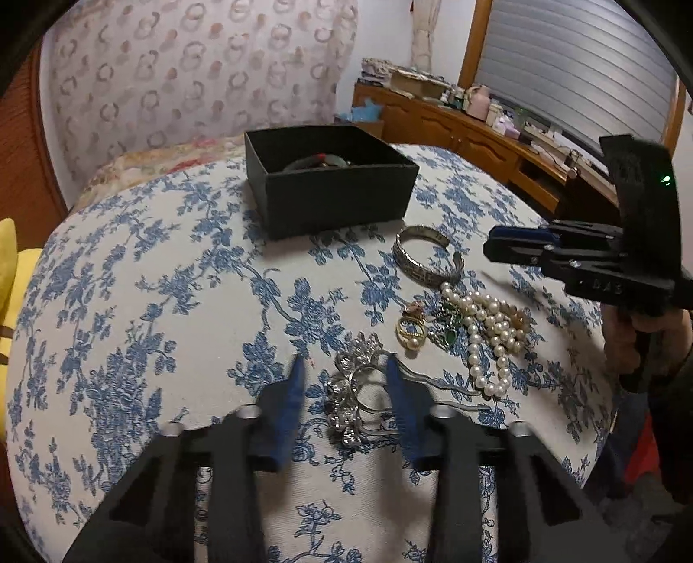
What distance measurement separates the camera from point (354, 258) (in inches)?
7.84

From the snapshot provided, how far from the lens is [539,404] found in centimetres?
13.6

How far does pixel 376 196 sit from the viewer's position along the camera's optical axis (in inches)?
8.18

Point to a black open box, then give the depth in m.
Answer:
(329, 182), 0.178 m

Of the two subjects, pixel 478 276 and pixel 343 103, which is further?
pixel 343 103

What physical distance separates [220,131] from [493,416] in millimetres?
2174

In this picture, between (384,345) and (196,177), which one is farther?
(196,177)

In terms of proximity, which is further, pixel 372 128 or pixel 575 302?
pixel 372 128

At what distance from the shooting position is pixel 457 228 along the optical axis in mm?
250

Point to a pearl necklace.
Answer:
(490, 334)

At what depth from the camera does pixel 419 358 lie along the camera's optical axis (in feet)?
0.497

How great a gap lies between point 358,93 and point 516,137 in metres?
1.335

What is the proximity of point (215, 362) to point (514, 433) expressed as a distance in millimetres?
143

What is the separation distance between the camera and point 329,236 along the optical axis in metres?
0.212

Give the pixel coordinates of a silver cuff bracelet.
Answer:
(427, 256)

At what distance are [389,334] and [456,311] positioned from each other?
5.1cm

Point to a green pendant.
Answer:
(448, 336)

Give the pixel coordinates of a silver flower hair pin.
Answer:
[343, 397]

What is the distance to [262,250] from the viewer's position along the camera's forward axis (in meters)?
0.193

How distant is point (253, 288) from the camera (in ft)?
0.552

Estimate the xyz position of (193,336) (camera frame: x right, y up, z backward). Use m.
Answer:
(-0.091, -0.025, -0.139)

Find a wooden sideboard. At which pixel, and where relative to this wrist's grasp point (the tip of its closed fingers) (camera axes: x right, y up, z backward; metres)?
(477, 134), offset (0.706, 0.897, -0.993)

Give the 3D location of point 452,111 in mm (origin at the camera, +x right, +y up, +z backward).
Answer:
(654, 1126, -1264)
